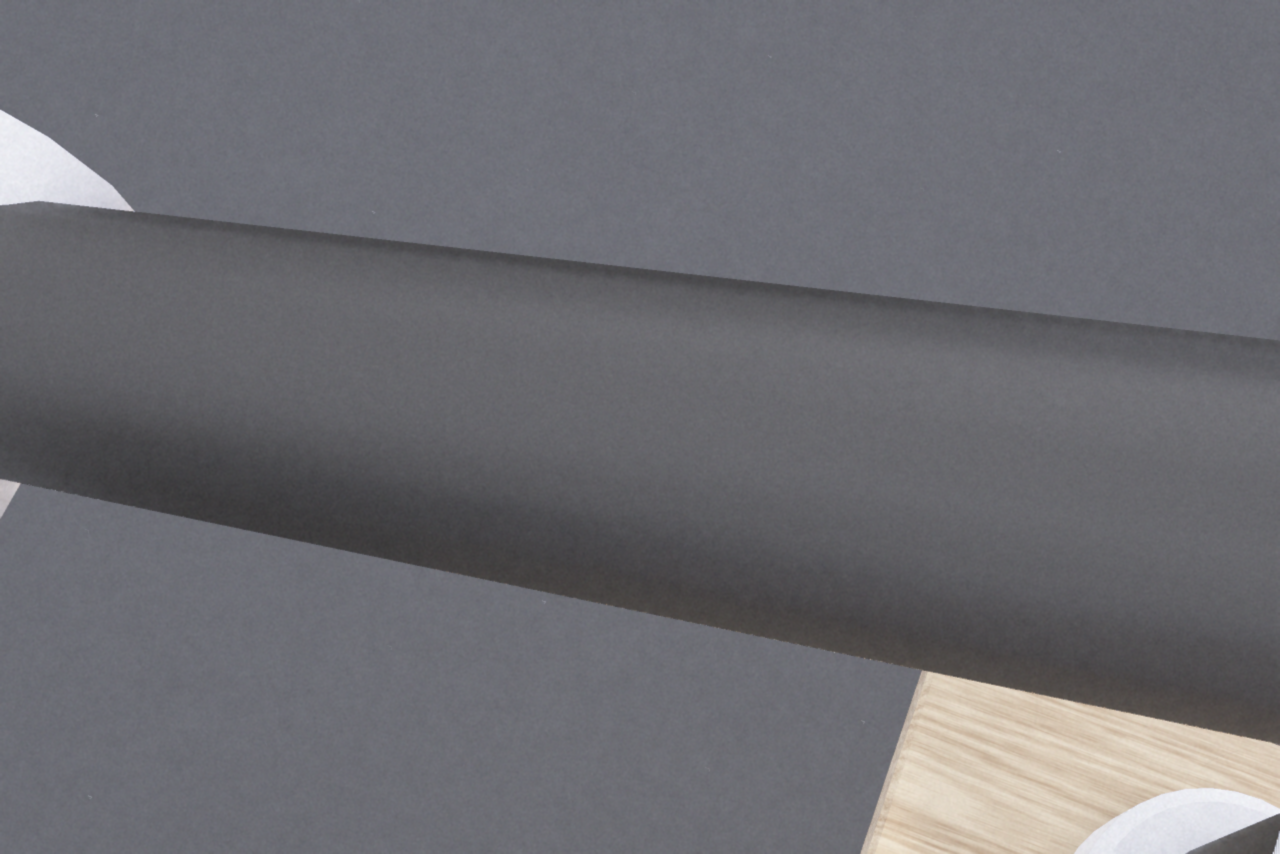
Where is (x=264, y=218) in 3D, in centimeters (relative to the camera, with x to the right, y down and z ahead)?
(-26.3, -14.6, 125.0)

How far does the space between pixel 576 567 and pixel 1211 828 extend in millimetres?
301

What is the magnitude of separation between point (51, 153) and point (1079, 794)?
0.341 meters

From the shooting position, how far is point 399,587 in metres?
1.158

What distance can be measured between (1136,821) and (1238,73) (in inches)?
37.22

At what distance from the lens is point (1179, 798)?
46.7 cm

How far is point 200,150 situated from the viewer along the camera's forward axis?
4.162ft

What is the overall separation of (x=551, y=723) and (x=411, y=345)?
923 millimetres

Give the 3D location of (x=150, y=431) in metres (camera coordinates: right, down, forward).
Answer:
(-0.067, 0.001, 0.243)

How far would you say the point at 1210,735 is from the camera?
50.5 cm

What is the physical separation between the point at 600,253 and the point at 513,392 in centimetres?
102.9

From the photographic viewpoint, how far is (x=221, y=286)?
0.241 m

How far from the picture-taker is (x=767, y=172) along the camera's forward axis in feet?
4.133

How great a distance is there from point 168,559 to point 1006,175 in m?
0.632

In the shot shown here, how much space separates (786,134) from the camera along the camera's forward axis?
1.270 m

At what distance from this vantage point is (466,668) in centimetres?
113.9

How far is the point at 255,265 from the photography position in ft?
0.798

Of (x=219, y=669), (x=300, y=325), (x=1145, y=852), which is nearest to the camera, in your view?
(x=300, y=325)

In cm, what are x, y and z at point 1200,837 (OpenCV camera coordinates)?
(14.5, 10.6, 46.1)

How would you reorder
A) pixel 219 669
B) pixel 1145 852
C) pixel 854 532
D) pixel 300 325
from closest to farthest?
pixel 854 532
pixel 300 325
pixel 1145 852
pixel 219 669

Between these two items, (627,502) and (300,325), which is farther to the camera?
(300,325)

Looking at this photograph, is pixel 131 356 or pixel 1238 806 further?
pixel 1238 806
